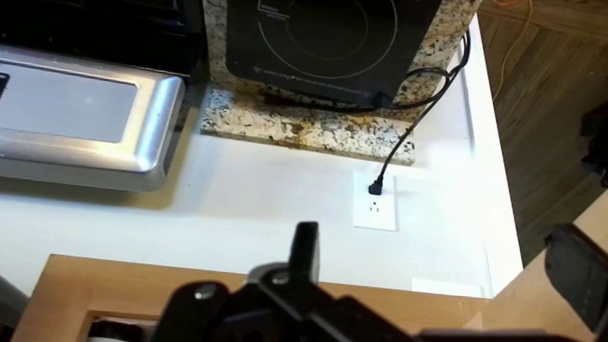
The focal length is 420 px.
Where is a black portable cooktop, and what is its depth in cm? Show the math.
Position in the image: (323, 45)
Edges: (227, 50), (417, 50)
Size in pixels = 417 - 227 = 190 px
Real size ~ 30.1 cm
Distance = focal length * real size / size in pixels = 420 * 30.1 / 190 = 66.5 cm
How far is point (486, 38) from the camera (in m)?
1.817
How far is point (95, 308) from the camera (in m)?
0.315
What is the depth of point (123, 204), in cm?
68.6
